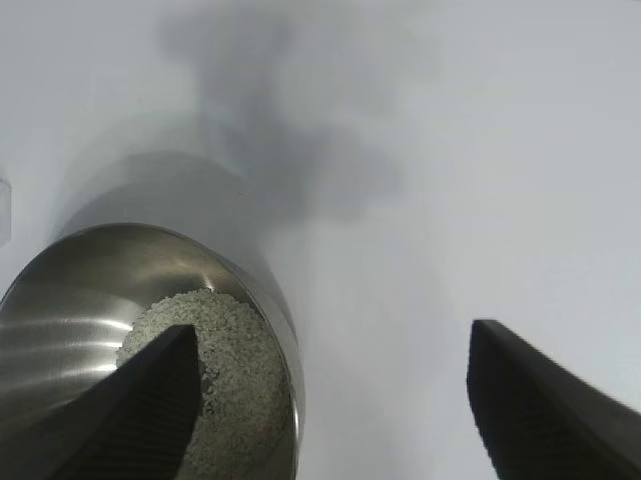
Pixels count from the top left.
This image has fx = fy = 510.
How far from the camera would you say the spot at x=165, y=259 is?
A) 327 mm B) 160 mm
A

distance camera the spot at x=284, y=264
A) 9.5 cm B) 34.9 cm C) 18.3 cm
B

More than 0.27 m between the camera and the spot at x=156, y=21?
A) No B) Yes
B

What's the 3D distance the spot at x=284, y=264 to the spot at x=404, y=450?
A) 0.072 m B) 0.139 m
B

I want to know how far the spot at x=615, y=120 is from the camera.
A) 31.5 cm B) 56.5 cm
A

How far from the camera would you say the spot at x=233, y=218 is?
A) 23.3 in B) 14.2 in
B

